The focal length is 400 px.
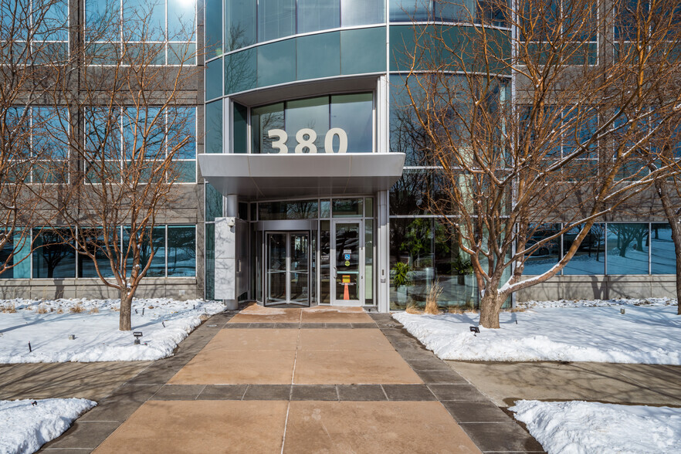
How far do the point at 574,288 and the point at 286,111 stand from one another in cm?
1218

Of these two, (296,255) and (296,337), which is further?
(296,255)

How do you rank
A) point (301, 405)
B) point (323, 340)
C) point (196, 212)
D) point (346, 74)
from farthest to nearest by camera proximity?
point (196, 212) > point (346, 74) > point (323, 340) > point (301, 405)

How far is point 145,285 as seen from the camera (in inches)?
591

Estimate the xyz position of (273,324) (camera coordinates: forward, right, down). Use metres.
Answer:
(10.43, -1.75, 2.55)

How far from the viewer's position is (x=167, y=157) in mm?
9016

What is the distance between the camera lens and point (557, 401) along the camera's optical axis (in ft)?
17.8

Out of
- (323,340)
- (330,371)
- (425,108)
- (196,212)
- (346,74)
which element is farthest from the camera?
(196,212)

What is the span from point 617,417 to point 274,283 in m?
10.8

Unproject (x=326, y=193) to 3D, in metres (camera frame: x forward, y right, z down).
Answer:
(13.04, -0.44, -1.10)

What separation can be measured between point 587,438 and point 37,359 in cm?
853

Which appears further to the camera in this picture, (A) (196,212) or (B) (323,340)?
(A) (196,212)

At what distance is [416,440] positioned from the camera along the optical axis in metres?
4.37

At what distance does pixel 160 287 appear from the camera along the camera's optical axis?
49.3 ft

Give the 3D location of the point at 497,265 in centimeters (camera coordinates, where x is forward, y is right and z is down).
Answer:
(898, 354, 88)

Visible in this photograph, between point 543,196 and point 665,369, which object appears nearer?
point 665,369

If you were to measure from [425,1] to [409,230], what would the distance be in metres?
6.90

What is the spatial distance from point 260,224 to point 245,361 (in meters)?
7.16

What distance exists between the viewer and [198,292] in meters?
15.0

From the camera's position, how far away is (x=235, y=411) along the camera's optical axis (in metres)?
5.11

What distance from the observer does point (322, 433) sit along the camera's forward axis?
14.8 feet

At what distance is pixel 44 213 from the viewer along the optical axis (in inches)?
567

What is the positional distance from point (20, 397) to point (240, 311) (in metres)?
7.01
